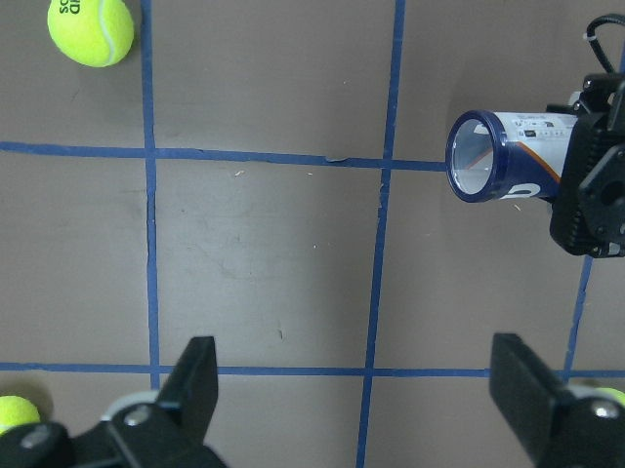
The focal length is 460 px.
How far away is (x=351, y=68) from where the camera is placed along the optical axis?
44.6cm

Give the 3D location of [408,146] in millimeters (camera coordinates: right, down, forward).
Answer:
(90, -88, 467)

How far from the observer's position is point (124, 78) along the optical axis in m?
0.433

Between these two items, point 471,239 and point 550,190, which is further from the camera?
point 471,239

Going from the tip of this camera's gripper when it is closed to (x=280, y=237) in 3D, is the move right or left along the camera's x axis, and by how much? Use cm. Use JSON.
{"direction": "left", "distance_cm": 5.3}

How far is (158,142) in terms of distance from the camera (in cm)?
44.9

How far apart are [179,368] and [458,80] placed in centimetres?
42.2

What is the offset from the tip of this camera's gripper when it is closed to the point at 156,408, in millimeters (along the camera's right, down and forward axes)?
(-49, 1, -55)

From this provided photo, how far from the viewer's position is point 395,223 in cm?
48.5

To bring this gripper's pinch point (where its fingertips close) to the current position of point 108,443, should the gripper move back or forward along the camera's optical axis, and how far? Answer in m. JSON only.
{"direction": "back", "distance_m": 0.067}

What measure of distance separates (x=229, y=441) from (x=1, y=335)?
0.272 metres

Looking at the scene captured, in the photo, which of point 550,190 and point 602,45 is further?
point 602,45

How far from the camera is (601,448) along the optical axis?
8.4 centimetres

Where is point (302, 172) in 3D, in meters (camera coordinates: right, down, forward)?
(-0.018, -0.062, 0.465)

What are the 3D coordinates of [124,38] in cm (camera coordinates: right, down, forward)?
(-16.8, -16.7, 39.1)

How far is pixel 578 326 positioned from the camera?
1.737ft

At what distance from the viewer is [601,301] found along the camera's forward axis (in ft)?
1.720

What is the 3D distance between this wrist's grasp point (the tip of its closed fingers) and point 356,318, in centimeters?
35.3

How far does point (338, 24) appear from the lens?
436 millimetres

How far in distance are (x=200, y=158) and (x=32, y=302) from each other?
0.235m

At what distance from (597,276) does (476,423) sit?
0.732ft

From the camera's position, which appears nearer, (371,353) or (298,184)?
(298,184)

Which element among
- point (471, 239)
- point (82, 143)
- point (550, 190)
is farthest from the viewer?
point (471, 239)

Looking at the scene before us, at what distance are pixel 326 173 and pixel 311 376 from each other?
0.760ft

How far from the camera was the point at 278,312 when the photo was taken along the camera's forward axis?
1.634ft

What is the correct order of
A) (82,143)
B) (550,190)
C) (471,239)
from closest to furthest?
(550,190) → (82,143) → (471,239)

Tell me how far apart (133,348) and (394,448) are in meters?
0.325
